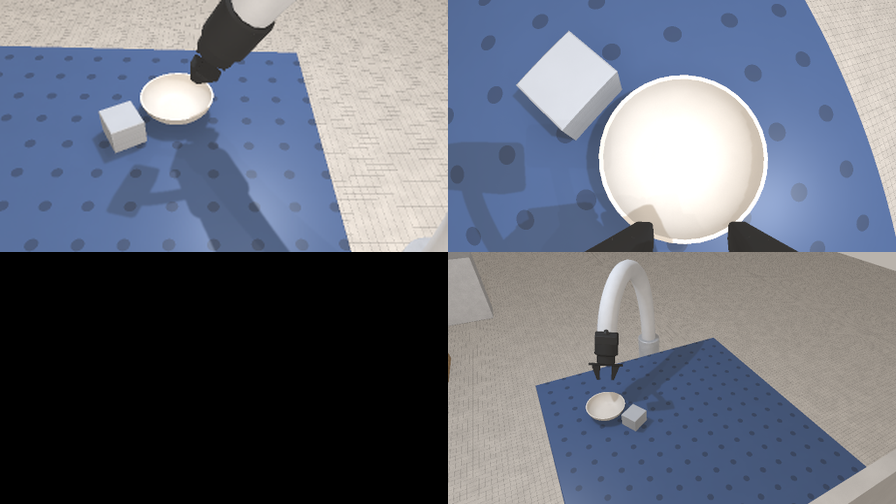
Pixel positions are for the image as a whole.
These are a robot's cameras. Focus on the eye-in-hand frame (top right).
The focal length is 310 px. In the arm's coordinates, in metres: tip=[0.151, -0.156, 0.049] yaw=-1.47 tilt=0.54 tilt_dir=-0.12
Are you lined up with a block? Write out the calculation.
Block: at (571, 84)
Where the gripper would land: (675, 216)
Error right in the image ≈ -0.073 m
Error up in the image ≈ 0.089 m
Image right, in the arm's axes = (cos(yaw), sin(yaw)) = (cos(-1.47), sin(-1.47)) = (0.101, -0.995)
Image up, in the arm's axes = (-sin(yaw), cos(yaw)) = (0.995, 0.101)
Move = error right * image right + error up * image up = -0.073 * (0.101, -0.995) + 0.089 * (0.995, 0.101) = (0.081, 0.082) m
Target = tip + move = (0.151, -0.156) + (0.081, 0.082) = (0.232, -0.074) m
Distance to move = sqrt(0.081^2 + 0.082^2) = 0.115 m
Lined up (within 0.02 m)? 0.115 >= 0.02, so no
